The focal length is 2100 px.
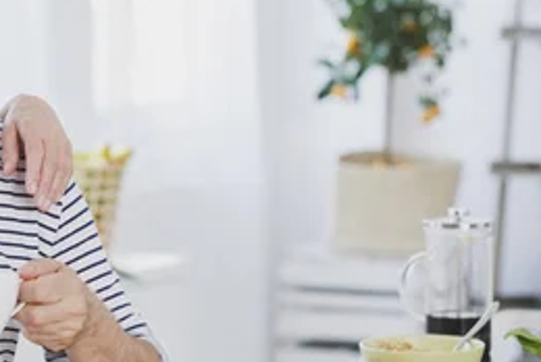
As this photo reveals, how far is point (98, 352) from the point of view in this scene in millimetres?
2614

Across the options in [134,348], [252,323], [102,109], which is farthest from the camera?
[252,323]

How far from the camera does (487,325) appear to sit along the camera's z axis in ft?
9.99

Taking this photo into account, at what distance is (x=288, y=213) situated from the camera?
6.40 m

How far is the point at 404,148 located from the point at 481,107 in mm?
279

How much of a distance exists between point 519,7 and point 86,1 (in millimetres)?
1905

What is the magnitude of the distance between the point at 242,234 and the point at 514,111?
3.44ft

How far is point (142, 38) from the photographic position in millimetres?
5285

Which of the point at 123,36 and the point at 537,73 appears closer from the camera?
the point at 123,36

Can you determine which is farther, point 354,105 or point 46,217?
point 354,105

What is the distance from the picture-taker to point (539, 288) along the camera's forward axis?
6335mm

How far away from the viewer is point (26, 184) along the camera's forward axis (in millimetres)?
2632

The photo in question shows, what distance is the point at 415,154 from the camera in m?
5.85

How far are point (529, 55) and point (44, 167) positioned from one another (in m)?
3.82

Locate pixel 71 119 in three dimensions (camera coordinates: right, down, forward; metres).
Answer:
(-0.44, -0.14, 4.63)

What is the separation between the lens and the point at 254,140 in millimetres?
5694

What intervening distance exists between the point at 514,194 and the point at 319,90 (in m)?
0.96

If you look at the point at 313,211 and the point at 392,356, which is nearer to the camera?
the point at 392,356

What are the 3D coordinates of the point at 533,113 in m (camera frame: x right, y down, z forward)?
(0.78, -0.20, 6.30)

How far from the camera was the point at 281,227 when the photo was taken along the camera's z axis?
251 inches

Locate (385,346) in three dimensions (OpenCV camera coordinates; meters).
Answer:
(0.15, 0.22, 2.82)

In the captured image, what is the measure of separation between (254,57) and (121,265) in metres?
1.24

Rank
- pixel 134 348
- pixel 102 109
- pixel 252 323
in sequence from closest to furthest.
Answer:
pixel 134 348, pixel 102 109, pixel 252 323
